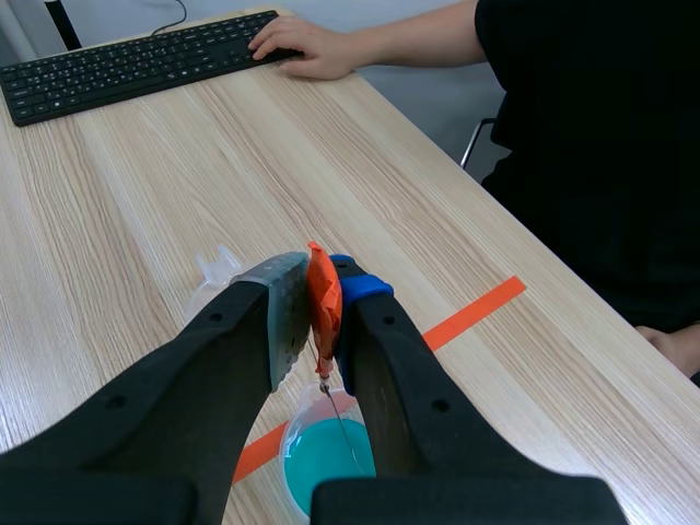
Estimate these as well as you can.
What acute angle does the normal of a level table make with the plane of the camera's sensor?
Approximately 57 degrees
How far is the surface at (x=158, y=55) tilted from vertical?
Approximately 89 degrees
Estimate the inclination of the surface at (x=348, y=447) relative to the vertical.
Approximately 69 degrees
